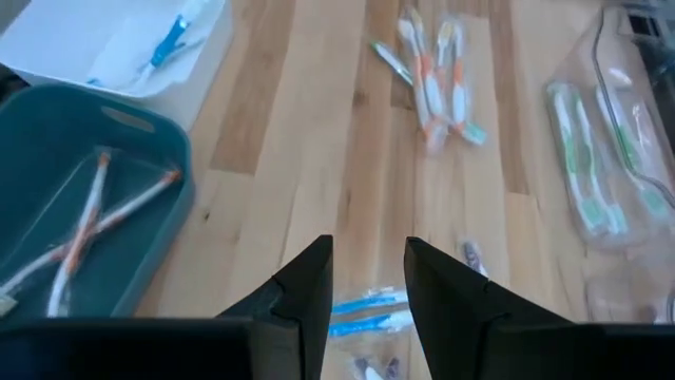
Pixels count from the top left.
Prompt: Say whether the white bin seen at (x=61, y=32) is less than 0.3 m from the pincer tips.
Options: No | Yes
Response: No

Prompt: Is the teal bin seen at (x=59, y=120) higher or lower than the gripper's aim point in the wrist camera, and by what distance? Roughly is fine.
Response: 0.01 m up

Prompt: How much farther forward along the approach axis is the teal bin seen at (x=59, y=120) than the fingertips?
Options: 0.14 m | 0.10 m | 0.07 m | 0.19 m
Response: 0.19 m

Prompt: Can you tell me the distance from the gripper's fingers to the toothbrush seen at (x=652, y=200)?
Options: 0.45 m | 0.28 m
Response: 0.45 m

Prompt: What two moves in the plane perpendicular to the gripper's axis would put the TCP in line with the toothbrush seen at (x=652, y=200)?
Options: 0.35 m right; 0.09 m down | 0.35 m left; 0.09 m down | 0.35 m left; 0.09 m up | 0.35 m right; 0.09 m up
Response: 0.35 m right; 0.09 m down

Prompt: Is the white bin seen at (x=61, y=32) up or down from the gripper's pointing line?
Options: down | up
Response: up

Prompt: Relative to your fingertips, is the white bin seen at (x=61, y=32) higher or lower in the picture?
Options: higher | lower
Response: higher

